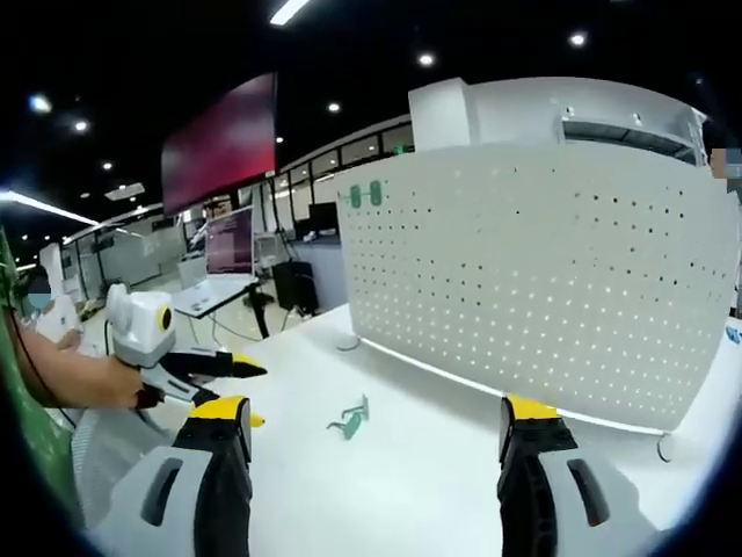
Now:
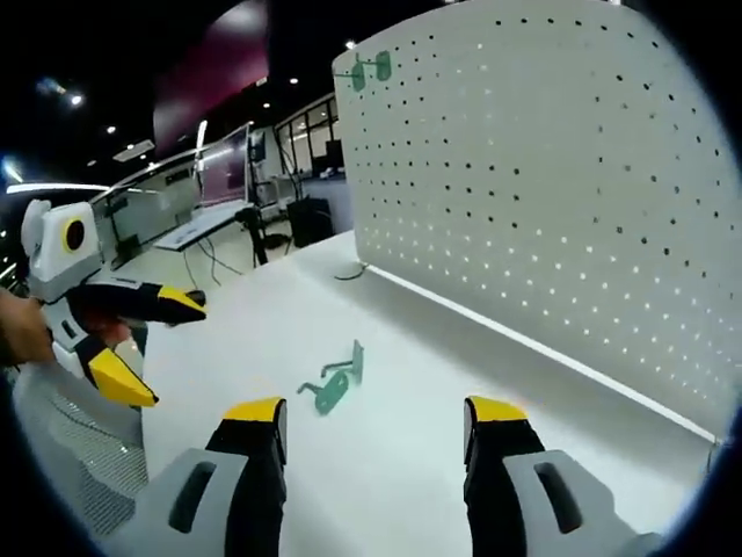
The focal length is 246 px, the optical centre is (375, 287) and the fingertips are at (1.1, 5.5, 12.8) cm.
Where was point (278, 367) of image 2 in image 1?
[304, 409]
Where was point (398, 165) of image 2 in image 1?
[387, 272]
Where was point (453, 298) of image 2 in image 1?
[433, 365]
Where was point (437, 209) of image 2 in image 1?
[416, 305]
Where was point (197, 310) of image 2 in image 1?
[263, 369]
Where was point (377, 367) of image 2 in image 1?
[379, 410]
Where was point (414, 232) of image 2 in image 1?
[400, 319]
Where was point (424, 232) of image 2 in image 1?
[409, 319]
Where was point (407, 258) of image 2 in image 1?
[394, 336]
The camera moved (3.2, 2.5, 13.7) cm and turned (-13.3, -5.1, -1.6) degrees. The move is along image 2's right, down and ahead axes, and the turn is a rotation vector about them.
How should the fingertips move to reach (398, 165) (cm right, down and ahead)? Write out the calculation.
Same point in image 1: (387, 272)
Lens distortion: too large to triangulate
Depth by eye ≈ 27.5 cm
Right of the camera ≈ 2.8 cm
Down from the camera ≈ -15.0 cm
Offset = (right, down, depth) − fingertips = (2.8, -15.0, 27.5) − (1.1, 5.5, 12.8) = (1.7, -20.5, 14.7) cm
If I closed now, would that point be between the fingertips? no
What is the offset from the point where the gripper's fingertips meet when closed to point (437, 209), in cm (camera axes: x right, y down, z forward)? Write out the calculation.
Same point in image 1: (416, 305)
Lens distortion: too large to triangulate
Depth by eye ≈ 26.2 cm
Right of the camera ≈ 7.1 cm
Down from the camera ≈ -8.8 cm
Offset = (right, down, depth) − fingertips = (7.1, -8.8, 26.2) − (1.1, 5.5, 12.8) = (6.0, -14.3, 13.4) cm
If I closed now, would that point be between the fingertips? no
